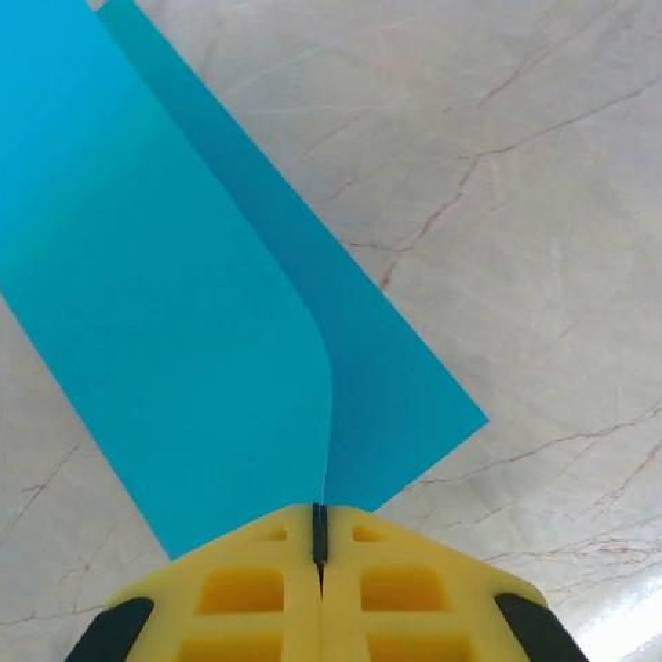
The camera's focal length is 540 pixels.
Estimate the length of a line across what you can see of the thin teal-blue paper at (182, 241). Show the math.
Real span ≈ 9.5 cm
Opposite edges: (42, 357), (272, 167)
Span in pixels = √((272 - 42)² + (357 - 167)²) = 298 px
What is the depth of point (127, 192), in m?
0.17
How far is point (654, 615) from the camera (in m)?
0.13
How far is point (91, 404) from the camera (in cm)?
16.5
